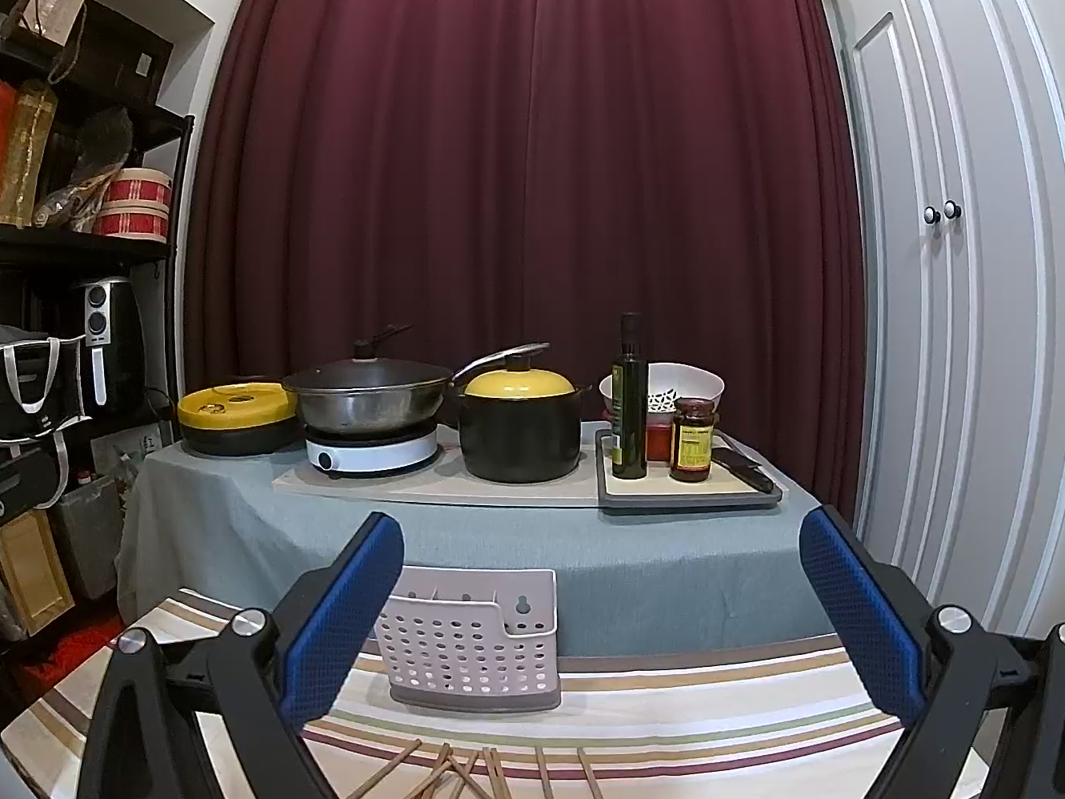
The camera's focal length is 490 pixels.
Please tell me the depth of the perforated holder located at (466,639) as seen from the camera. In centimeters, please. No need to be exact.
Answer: I'd estimate 41 cm.
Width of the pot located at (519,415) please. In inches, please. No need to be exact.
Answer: Close to 8 in.
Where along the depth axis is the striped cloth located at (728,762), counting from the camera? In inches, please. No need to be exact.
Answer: It's 14 in away.
